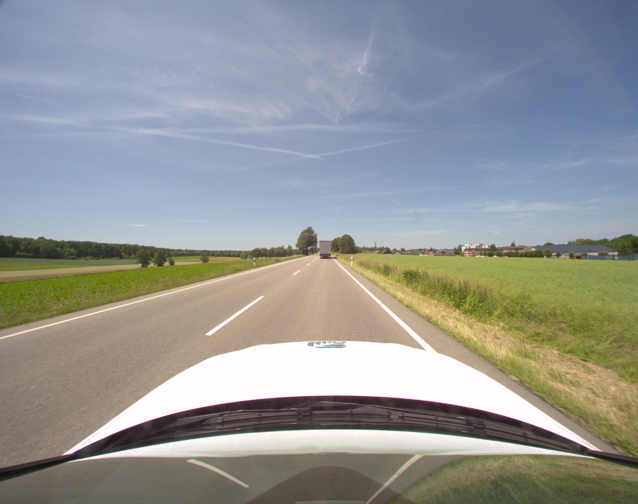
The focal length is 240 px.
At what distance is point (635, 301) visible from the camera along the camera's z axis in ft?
21.7

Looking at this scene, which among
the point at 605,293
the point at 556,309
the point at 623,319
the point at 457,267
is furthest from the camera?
the point at 457,267

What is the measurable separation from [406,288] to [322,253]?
133 feet

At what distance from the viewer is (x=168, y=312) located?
246 inches

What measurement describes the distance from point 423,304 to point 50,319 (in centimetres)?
946

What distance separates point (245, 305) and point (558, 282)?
41.4 feet

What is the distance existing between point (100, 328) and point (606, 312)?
11.5 meters

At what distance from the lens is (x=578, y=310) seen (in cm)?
604

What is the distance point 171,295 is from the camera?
8777 millimetres

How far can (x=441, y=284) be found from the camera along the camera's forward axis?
8640 mm

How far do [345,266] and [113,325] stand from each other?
21.1 m

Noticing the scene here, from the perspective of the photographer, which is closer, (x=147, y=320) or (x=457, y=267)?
(x=147, y=320)

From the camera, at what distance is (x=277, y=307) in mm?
6593

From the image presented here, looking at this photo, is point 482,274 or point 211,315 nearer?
point 211,315

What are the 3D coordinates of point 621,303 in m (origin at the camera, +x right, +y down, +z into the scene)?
(7.93, 1.37, 6.34)

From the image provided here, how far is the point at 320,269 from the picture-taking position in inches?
840

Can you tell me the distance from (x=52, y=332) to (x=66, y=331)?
23 cm

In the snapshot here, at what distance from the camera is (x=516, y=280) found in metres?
11.1

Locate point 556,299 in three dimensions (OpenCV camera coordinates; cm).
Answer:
(726, 150, 744)

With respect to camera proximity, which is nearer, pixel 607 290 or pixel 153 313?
pixel 153 313

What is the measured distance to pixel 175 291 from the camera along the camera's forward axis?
9.70 meters

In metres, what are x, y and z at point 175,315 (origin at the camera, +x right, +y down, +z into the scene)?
(-3.69, 1.60, 5.94)

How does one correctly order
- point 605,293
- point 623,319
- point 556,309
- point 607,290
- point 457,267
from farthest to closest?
point 457,267 → point 607,290 → point 605,293 → point 556,309 → point 623,319
